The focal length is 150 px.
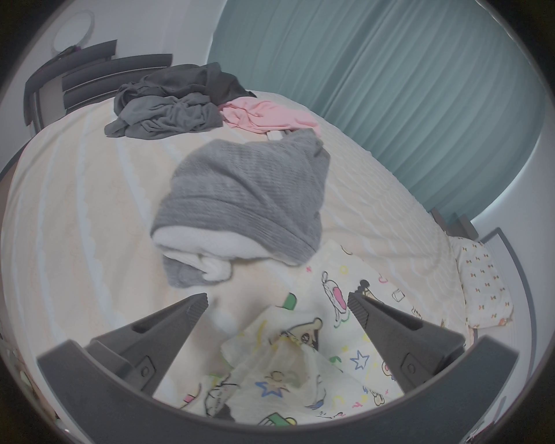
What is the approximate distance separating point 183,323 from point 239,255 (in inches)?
2.64

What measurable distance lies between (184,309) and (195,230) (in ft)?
0.173

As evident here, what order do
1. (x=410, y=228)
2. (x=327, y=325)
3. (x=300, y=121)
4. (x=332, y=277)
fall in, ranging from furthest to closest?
(x=410, y=228) > (x=300, y=121) > (x=332, y=277) > (x=327, y=325)

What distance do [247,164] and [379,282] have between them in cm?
23.8

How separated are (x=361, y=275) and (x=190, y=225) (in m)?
0.213

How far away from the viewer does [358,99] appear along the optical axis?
86.8cm

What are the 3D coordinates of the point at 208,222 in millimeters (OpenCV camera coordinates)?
(-48, 0, 99)

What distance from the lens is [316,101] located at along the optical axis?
1.044 metres

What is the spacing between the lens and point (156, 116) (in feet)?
0.614

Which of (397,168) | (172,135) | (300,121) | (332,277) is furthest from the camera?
(397,168)

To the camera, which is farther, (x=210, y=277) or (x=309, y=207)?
(x=309, y=207)

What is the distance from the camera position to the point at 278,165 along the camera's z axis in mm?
133

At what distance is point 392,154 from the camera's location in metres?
0.973

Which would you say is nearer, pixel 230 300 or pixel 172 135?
pixel 230 300

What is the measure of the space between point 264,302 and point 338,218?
7.62 inches

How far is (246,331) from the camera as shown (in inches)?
4.31

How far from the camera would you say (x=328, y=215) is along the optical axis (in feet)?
0.825

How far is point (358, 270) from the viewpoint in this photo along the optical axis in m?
0.189

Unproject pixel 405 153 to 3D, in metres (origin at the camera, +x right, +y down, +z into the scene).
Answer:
(1.036, -0.548, 0.903)

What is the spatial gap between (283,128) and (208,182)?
30.3 cm

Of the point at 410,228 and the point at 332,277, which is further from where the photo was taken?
the point at 410,228

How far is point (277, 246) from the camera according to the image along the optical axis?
0.128 meters

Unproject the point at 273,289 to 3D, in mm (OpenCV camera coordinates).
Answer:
(-3, 70, 146)
